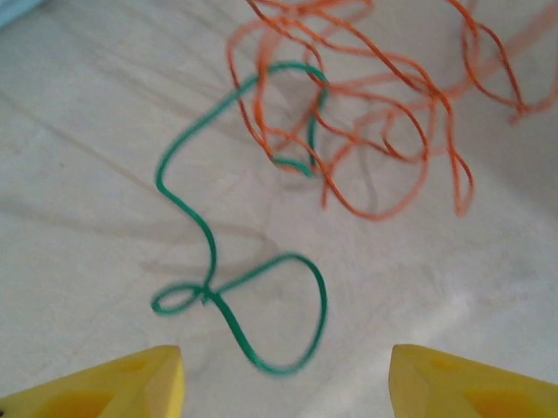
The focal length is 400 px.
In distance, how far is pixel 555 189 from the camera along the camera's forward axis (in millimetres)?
217

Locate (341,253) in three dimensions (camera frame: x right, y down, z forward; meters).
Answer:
(0.031, 0.022, 0.199)

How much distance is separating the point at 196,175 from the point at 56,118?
0.069 meters

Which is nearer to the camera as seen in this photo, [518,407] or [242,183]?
[518,407]

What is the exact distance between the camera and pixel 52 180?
184mm

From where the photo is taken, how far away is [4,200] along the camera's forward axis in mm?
181

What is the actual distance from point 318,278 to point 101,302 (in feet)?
0.335

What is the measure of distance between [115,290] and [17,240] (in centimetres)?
4.9

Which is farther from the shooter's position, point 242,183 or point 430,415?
point 242,183

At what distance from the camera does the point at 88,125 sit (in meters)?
0.188

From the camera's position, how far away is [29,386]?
176 mm

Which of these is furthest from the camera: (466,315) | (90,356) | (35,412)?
(466,315)

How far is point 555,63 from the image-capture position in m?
0.223

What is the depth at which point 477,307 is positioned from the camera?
205 mm

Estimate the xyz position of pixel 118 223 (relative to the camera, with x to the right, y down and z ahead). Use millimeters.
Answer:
(-75, 7, 187)

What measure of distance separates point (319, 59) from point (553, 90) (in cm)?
13.5

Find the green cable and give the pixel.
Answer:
[207,237]

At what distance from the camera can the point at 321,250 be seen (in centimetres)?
19.8
